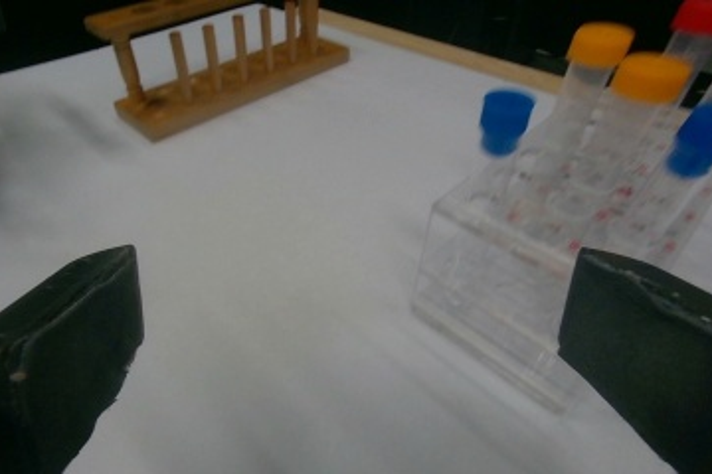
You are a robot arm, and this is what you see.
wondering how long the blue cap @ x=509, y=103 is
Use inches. 0.9 inches.
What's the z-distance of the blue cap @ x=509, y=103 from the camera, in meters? 0.143 meters.
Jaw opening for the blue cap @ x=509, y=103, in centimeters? 1.5 centimeters.
